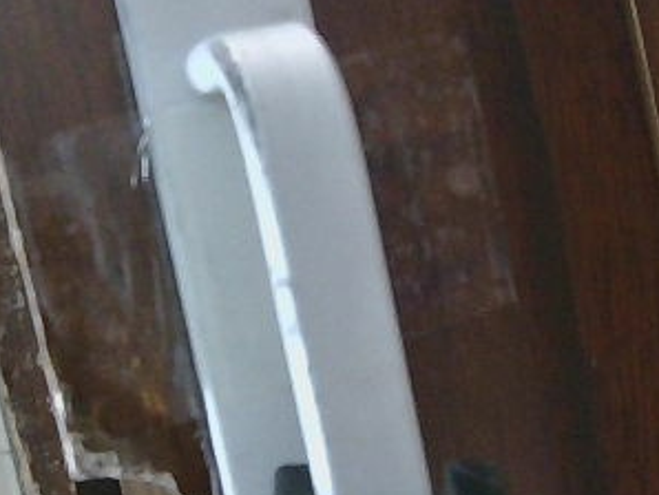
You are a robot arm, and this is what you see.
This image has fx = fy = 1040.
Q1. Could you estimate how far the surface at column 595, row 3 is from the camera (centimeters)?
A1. The depth is 29.6 centimeters.

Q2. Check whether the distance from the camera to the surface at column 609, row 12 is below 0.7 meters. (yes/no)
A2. Yes

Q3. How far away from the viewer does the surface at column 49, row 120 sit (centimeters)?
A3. That's 22.7 centimeters.

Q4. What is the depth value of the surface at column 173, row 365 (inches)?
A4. 8.6 inches, roughly.

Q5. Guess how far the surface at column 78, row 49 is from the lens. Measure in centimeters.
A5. That's 22.2 centimeters.

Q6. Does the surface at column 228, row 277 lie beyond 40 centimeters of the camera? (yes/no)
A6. No

